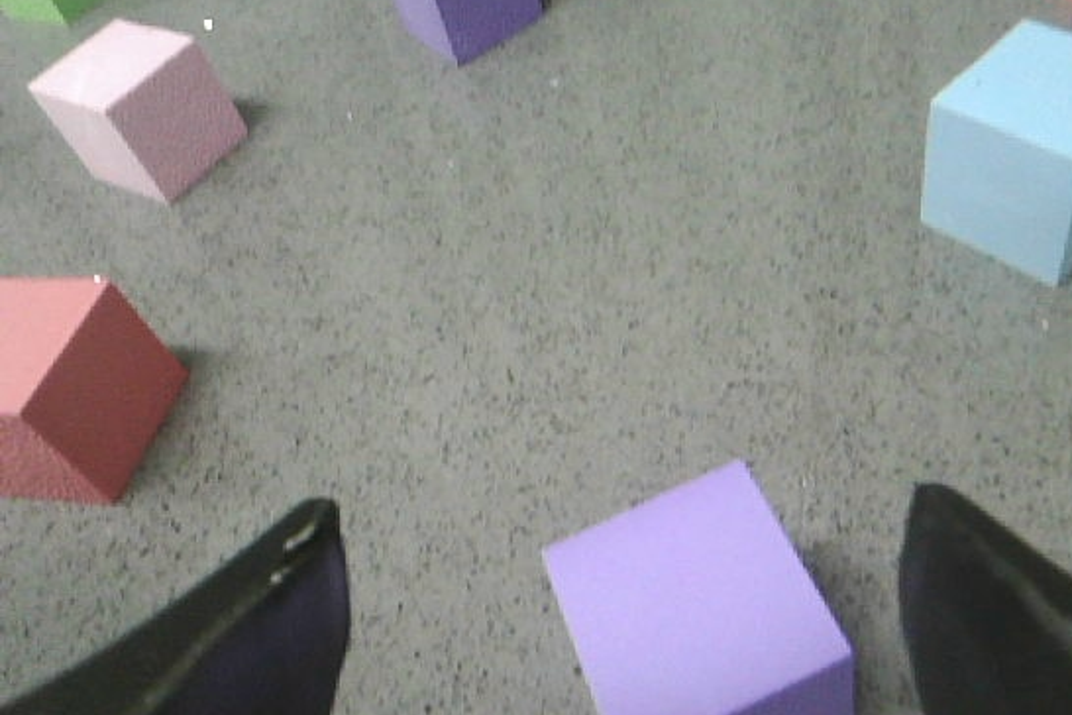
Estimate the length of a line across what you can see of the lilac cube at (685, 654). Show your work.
Actual size ≈ 6.0 cm
Opposite edges: (593, 698), (818, 592)
Size in the image = √((818 − 593)² + (698 − 592)²) = 249 px
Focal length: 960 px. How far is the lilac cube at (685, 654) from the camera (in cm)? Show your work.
Depth = focal length × actual size / size in the image = 960 × 6.0 / 249 = 23.1 cm
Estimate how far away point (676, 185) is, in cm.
43.6
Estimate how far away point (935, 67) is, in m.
0.460
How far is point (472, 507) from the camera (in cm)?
34.3
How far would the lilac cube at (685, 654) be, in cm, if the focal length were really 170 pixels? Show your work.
Depth = focal length × actual size / size in the image = 170 × 6.0 / 249 = 4.1 cm
